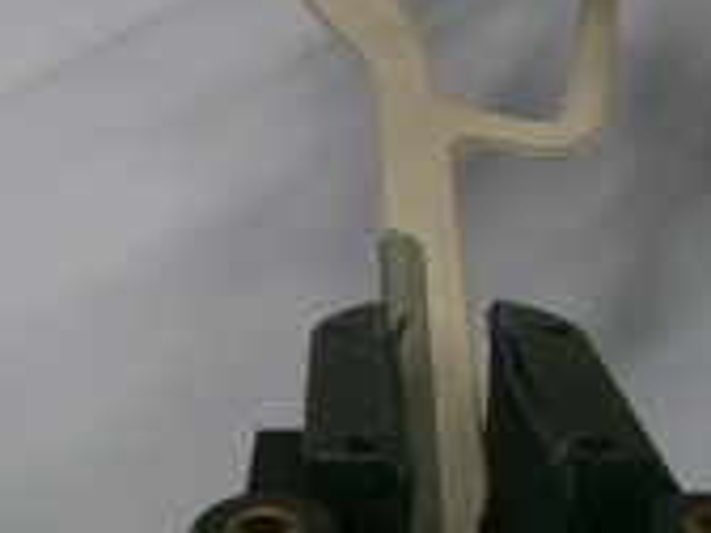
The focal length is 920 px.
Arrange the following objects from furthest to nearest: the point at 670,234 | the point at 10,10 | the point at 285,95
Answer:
the point at 10,10, the point at 285,95, the point at 670,234

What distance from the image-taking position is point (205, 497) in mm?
182

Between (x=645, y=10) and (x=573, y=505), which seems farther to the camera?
(x=645, y=10)

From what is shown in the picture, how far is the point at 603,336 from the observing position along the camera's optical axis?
0.191m

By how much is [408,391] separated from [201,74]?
17.2cm

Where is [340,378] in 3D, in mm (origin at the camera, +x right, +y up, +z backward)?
(-1, -11, -90)

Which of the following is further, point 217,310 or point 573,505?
point 217,310

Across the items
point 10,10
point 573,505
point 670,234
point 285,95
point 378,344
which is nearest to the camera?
point 573,505

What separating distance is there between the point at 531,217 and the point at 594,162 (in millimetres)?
21

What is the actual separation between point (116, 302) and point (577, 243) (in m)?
0.105

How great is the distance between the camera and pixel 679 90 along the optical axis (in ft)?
0.739

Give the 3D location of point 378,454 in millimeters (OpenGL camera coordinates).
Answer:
(2, -16, -78)

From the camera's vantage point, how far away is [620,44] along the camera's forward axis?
0.236 metres

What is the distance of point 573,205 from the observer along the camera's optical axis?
210 millimetres

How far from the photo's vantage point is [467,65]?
0.782ft

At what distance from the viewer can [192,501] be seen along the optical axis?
182 mm

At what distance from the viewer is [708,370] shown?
0.184m

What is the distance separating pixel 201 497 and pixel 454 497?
102 mm

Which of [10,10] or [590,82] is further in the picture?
[10,10]

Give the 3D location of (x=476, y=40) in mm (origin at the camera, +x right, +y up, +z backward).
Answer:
(31, 58, -243)

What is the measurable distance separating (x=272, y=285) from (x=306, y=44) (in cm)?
7.6

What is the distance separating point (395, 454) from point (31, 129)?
197 millimetres

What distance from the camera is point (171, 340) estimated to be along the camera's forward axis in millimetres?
204
